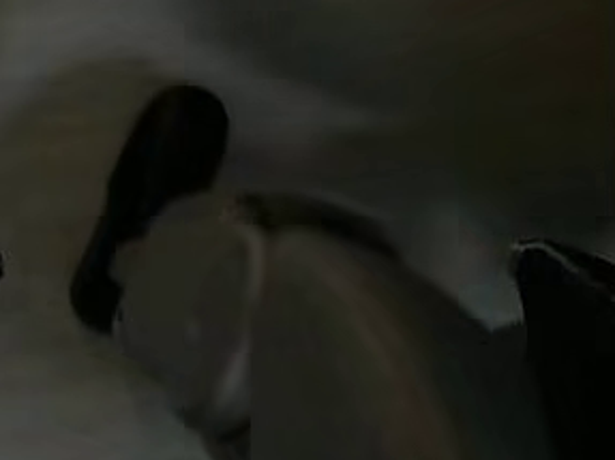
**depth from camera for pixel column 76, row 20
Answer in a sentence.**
I'd estimate 59.2 centimeters.

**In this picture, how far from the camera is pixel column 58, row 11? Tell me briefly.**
58.7 centimeters or so.

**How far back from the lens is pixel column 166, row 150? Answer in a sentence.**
The depth is 60.1 centimeters.

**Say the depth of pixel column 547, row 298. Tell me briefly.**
Somewhere near 10.8 centimeters.

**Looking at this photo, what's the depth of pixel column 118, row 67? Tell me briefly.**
Close to 60.9 centimeters.

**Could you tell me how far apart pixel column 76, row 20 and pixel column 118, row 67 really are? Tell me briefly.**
Estimated: 4.5 centimeters.

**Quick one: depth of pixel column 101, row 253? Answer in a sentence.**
I'd say 61.2 centimeters.

